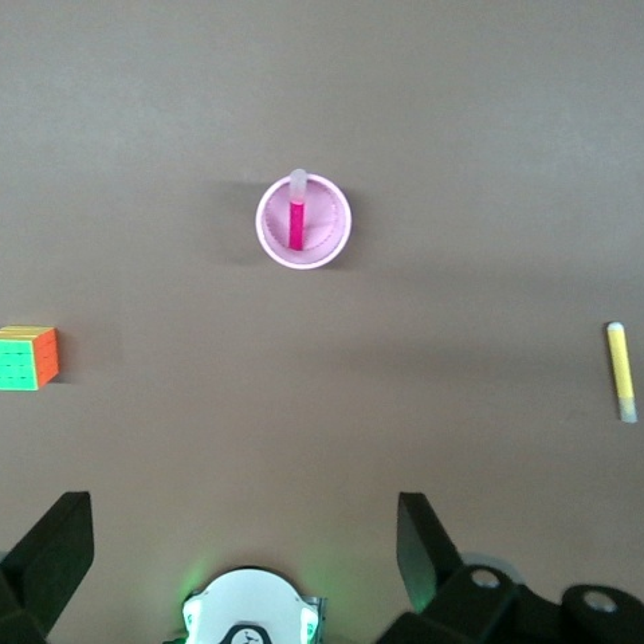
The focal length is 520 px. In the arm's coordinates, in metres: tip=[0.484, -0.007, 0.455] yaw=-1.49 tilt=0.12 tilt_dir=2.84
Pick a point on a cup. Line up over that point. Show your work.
Cup: pixel (332, 244)
Going straight down, the gripper lands at: (287, 302)
Offset right in the image ≈ 0.049 m
Offset up in the image ≈ 0.069 m
Image right, in the arm's axes = (cos(yaw), sin(yaw)) = (cos(-1.49), sin(-1.49)) = (0.081, -0.997)
Image up, in the arm's axes = (-sin(yaw), cos(yaw)) = (0.997, 0.081)
Move = offset right × image right + offset up × image up = 0.049 × (0.081, -0.997) + 0.069 × (0.997, 0.081) = (0.073, -0.043) m
New position = tip + move = (0.484, -0.007) + (0.073, -0.043) = (0.557, -0.050) m
Length of the move = √(0.073² + (-0.043)²) = 0.085 m
Lined up before moving (within 0.02 m)? 0.085 ≥ 0.02, so no
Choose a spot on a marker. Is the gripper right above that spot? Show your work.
Marker: pixel (297, 218)
Going straight down, the gripper lands at: (287, 302)
Offset right in the image ≈ 0.014 m
Offset up in the image ≈ 0.097 m
Image right, in the arm's axes = (cos(yaw), sin(yaw)) = (cos(-1.49), sin(-1.49)) = (0.081, -0.997)
Image up, in the arm's axes = (-sin(yaw), cos(yaw)) = (0.997, 0.081)
Move = offset right × image right + offset up × image up = 0.014 × (0.081, -0.997) + 0.097 × (0.997, 0.081) = (0.098, -0.006) m
New position = tip + move = (0.484, -0.007) + (0.098, -0.006) = (0.582, -0.013) m
Length of the move = √(0.098² + (-0.006)²) = 0.098 m
Lined up (within 0.02 m)? 0.098 ≥ 0.02, so no
